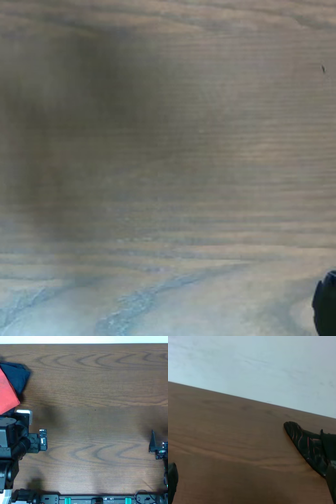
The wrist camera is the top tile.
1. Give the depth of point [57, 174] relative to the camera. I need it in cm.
approx. 29.4 cm
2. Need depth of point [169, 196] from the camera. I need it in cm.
approx. 30.7 cm
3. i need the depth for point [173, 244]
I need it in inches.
approx. 11.8 in
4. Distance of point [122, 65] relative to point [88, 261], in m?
approx. 0.149 m
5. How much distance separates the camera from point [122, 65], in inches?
approx. 12.6 in
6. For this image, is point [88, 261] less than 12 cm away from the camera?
nope
